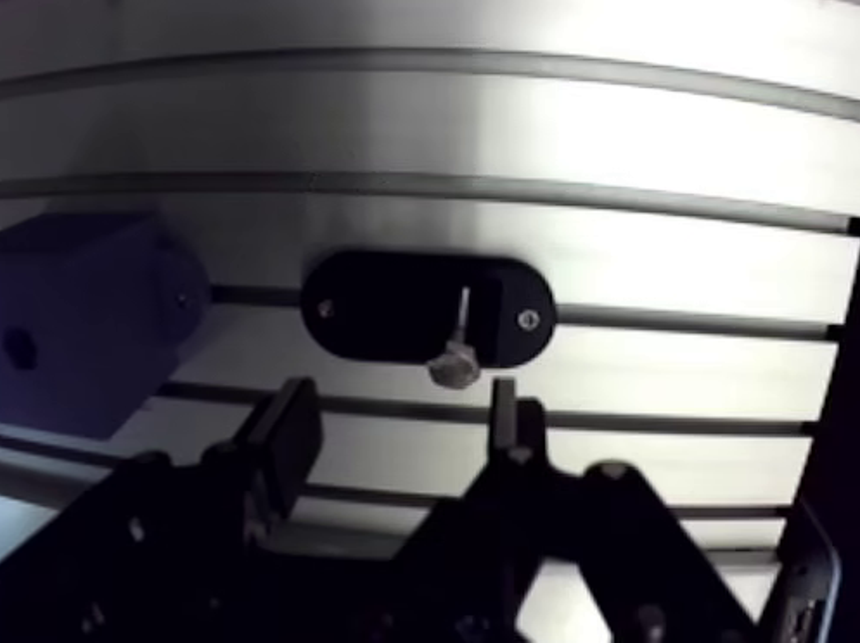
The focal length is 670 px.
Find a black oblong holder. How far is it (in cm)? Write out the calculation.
Position in the image: (379, 296)
Endpoints: (300, 302), (555, 316)
Size in the image = √((555 - 300)² + (316 - 302)²) = 255 px
Physical size ≈ 10.3 cm
Distance from the camera = focal length · physical size / size in the image = 670 · 10.3 / 255 = 27.1 cm
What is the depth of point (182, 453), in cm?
30.1
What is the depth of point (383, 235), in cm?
25.9
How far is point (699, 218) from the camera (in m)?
0.258
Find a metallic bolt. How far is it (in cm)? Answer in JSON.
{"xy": [530, 317], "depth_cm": 26.2}
